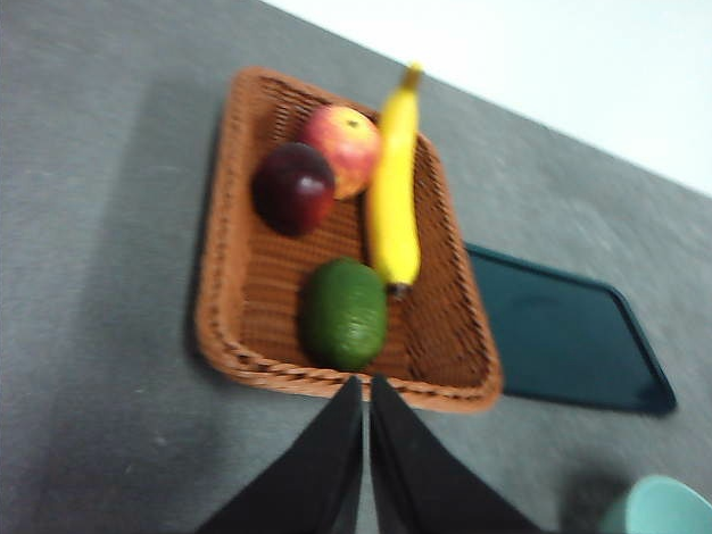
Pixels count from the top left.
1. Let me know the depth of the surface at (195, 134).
The distance between the lens and the surface at (195, 134) is 0.438 m.
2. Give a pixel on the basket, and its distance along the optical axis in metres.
(245, 175), 0.373 m
